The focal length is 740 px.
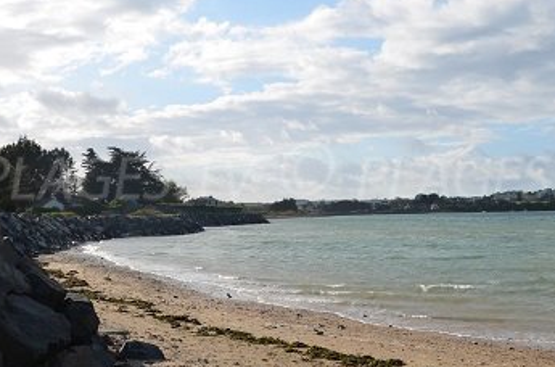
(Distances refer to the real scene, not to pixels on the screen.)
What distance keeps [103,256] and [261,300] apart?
25.4 meters

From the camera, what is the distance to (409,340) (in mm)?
17140

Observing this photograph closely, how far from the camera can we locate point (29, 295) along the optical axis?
11.9m

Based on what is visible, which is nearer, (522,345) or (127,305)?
(522,345)

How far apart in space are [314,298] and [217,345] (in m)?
10.9

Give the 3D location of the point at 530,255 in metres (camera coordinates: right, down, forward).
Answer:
(14.78, 4.19, 42.19)

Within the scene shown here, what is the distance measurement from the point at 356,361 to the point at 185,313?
8608 millimetres

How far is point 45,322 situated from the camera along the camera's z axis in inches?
426

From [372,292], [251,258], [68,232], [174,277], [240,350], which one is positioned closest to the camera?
[240,350]

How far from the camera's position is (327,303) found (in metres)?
24.6

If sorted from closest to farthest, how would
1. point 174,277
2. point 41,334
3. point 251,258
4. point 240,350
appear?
point 41,334, point 240,350, point 174,277, point 251,258

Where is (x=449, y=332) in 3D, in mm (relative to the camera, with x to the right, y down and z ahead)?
(4363, 3781, 18420)

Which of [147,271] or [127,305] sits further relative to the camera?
[147,271]

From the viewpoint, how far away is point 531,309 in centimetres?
2134

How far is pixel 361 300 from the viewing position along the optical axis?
25.2 metres

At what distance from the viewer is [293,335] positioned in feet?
57.7

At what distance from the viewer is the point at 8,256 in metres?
12.5

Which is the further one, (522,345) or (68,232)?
(68,232)

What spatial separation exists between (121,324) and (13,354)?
7118 mm

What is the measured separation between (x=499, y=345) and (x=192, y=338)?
681 cm

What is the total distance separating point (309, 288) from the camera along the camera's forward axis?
29.1 metres

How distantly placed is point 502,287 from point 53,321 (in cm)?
1978

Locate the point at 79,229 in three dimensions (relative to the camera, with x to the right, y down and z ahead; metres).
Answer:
(-18.33, 4.34, 71.55)
